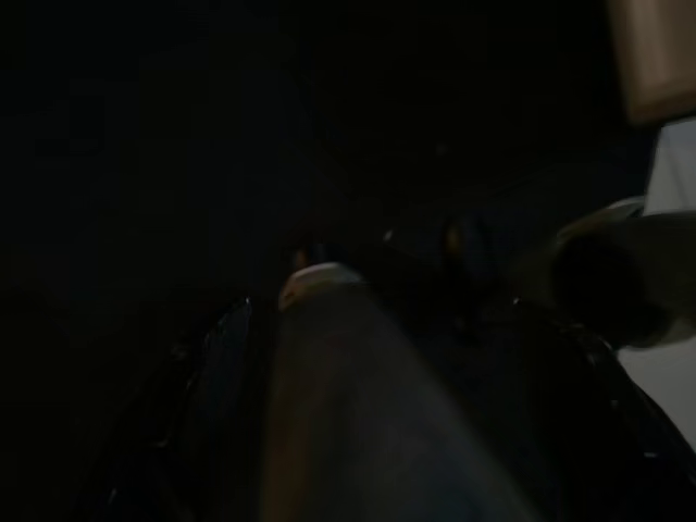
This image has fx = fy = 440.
Q: What's the distance between the spot at x=183, y=357 and the spot at x=195, y=411? In cm, please.
A: 1.1 cm
Q: What's the distance between the spot at x=224, y=352 and the spot at x=623, y=388? In cm, please.
A: 7.4 cm
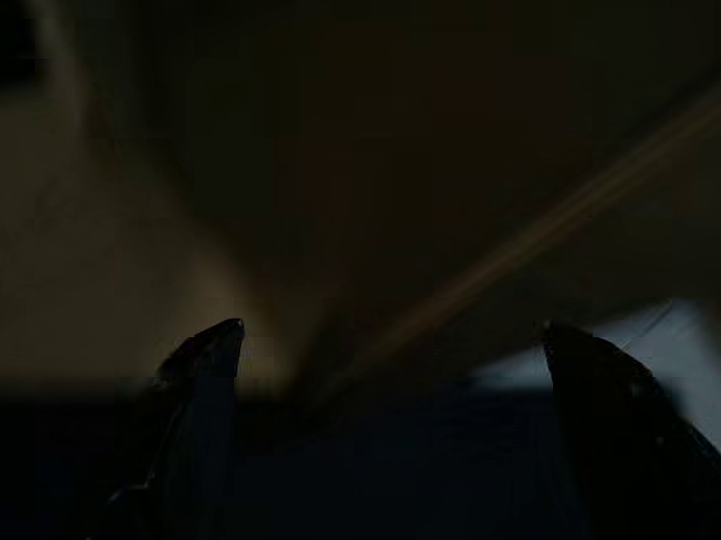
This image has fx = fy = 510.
Q: What's the distance between the spot at x=187, y=218 and the spot at x=69, y=207? In cm, please.
A: 20.2 cm
Q: What's the distance between the spot at x=87, y=265 and the spot at x=98, y=228? In cm, please.
A: 6.8 cm
